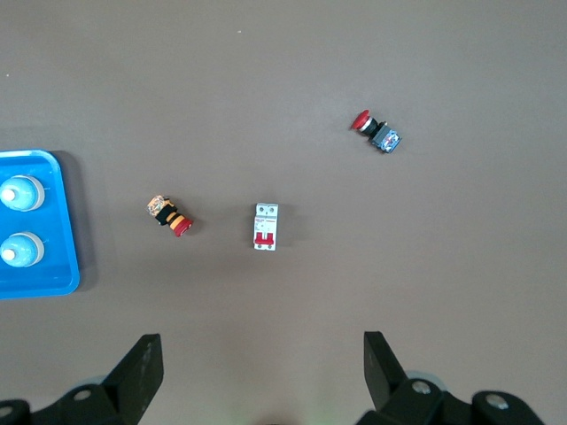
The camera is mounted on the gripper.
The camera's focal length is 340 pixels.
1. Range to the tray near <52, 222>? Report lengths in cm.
62.4 cm
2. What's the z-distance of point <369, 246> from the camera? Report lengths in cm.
62.7 cm
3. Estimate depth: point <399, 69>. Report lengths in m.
0.573 m
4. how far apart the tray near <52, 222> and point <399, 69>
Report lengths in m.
0.672 m
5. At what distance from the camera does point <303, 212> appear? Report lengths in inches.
24.4 in
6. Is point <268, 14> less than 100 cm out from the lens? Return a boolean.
true
